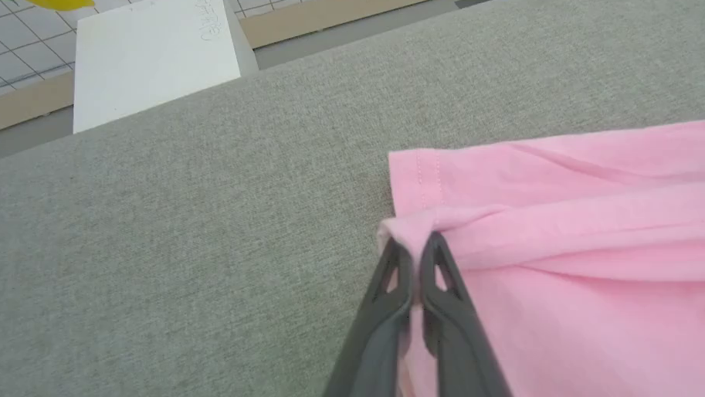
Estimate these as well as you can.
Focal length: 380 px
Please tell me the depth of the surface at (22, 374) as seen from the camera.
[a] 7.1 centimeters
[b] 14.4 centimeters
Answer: b
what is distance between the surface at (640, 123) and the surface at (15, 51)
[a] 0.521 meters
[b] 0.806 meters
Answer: b
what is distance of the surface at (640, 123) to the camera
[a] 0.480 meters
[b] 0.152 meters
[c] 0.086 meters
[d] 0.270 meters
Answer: b
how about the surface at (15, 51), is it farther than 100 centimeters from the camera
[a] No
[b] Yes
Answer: a
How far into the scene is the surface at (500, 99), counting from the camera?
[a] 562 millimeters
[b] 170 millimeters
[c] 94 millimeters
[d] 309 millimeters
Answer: b
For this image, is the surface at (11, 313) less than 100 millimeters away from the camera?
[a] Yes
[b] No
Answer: b
